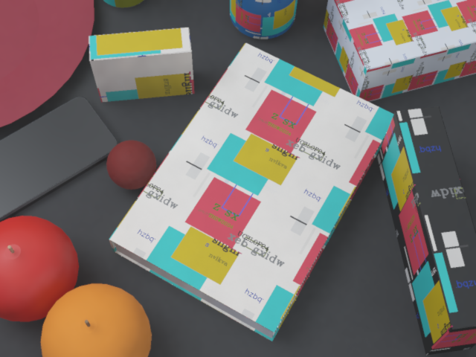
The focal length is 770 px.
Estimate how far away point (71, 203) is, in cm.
67.7
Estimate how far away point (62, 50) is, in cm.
73.2
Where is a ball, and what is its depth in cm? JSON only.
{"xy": [131, 164], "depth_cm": 64.9}
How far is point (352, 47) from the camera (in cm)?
69.2
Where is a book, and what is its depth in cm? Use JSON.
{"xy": [253, 189], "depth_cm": 65.3}
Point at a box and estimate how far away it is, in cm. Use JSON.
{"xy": [142, 64], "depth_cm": 67.4}
